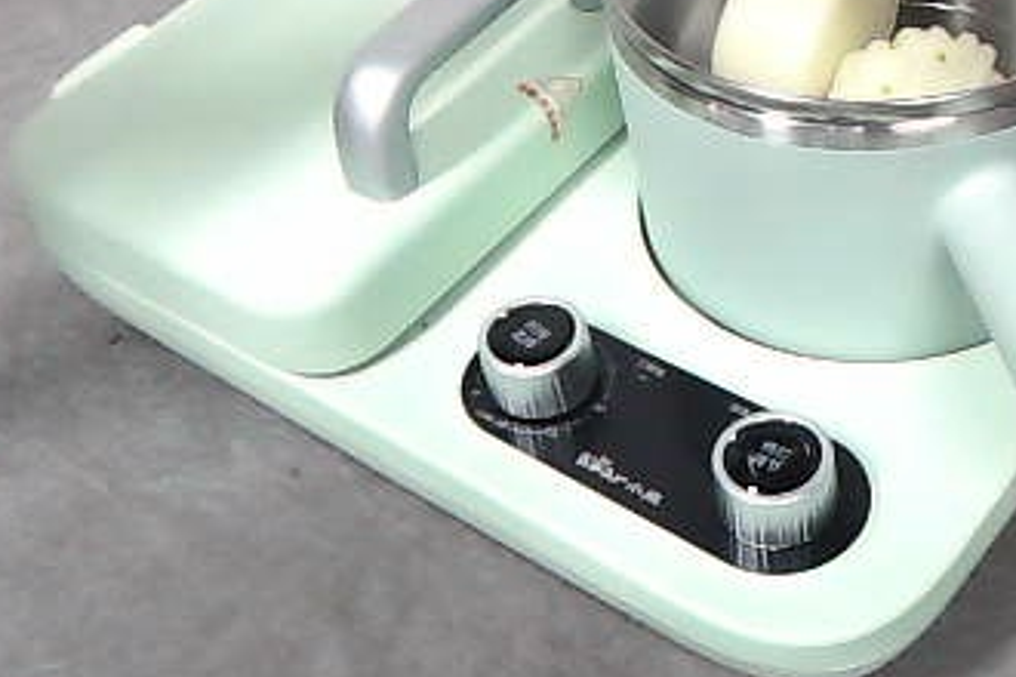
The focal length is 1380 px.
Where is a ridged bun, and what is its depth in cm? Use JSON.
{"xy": [925, 63], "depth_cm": 40.1}
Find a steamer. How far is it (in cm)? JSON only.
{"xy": [878, 216], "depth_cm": 36.1}
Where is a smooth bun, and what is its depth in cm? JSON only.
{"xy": [802, 7], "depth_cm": 40.6}
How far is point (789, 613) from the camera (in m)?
0.362
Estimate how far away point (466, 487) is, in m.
0.406
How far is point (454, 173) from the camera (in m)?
0.437
